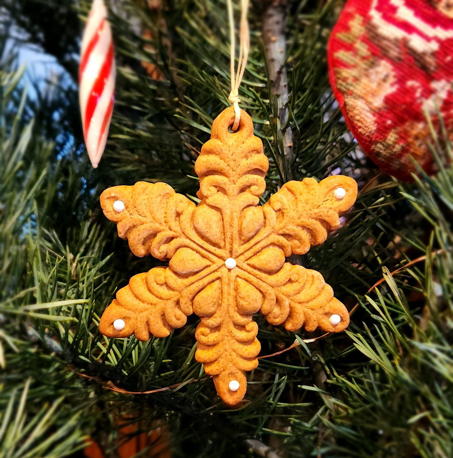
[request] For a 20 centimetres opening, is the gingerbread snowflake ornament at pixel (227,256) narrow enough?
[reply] Yes.
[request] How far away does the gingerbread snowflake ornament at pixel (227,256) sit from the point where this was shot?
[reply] ~19.6 centimetres.
